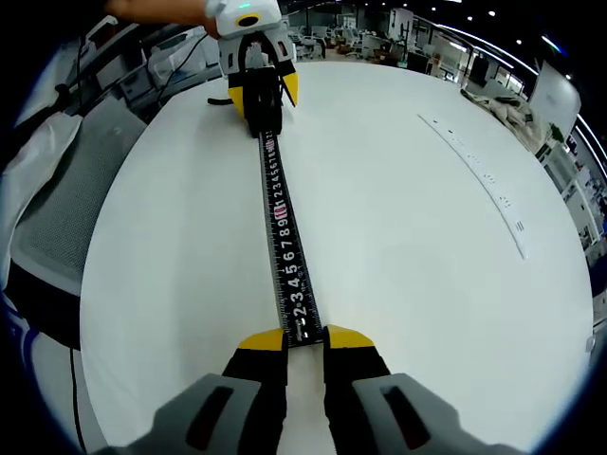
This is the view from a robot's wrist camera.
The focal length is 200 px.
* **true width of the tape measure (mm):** 23
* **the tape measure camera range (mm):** 121
